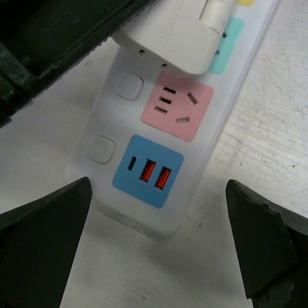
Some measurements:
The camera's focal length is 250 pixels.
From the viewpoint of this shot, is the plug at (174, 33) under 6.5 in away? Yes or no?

Yes.

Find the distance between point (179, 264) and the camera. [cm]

17.1 cm.

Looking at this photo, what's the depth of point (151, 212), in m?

0.158 m.

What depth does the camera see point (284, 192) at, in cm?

15.7 cm.

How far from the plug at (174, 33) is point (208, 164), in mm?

88 mm.

